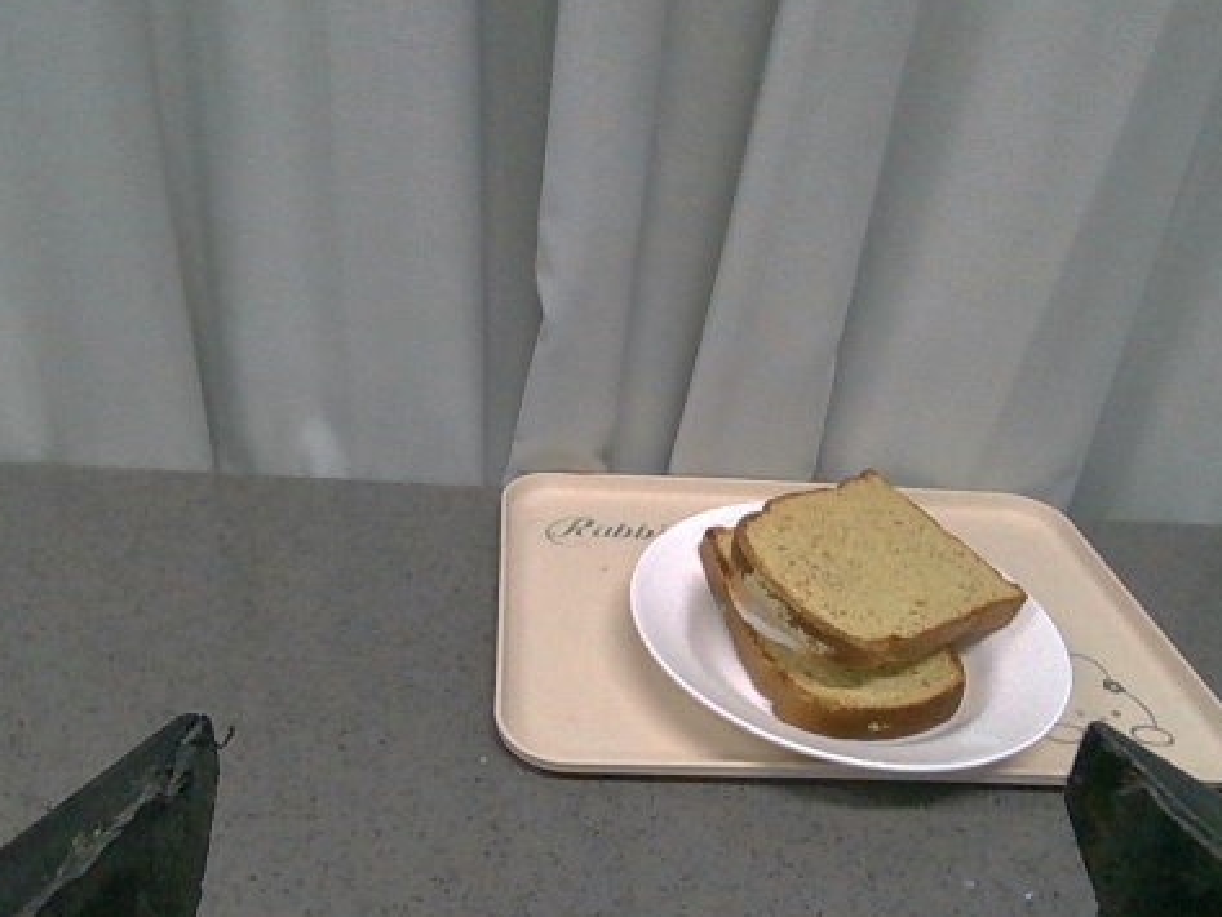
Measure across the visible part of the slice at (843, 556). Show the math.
Actual size ≈ 11.3 cm
Edge pixels: (774, 501), (951, 643)
Size in pixels = √((951 − 774)² + (643 − 501)²) = 227 px
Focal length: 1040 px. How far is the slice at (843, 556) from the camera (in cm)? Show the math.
Distance from the camera = focal length × actual size / size in pixels = 1040 × 11.3 / 227 = 51.8 cm
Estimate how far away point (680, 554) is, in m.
0.589
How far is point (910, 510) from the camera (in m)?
0.562
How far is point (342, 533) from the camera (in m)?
0.638
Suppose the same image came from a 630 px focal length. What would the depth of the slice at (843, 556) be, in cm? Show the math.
Distance from the camera = focal length × actual size / size in pixels = 630 × 11.3 / 227 = 31.4 cm
